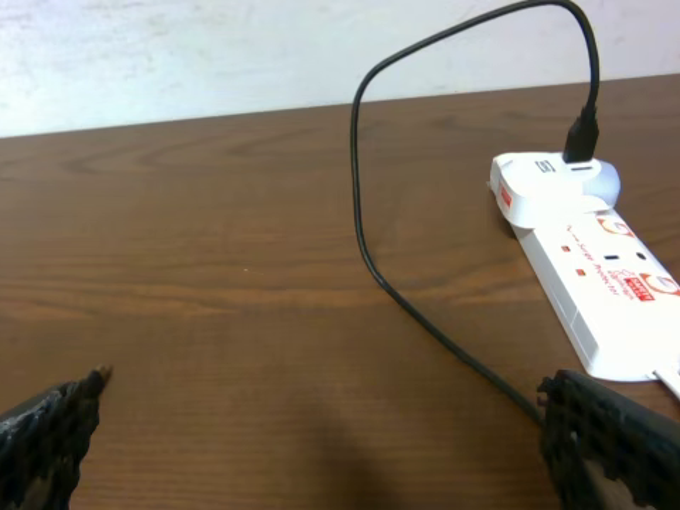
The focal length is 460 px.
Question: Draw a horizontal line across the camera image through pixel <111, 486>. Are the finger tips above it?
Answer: Yes.

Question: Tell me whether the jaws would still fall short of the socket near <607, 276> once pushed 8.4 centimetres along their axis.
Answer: Yes.

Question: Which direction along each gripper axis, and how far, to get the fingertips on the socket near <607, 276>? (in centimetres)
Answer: Move the gripper 17 centimetres to the right, 5 centimetres down and 16 centimetres forward.

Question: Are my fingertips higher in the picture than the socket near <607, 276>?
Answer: No.

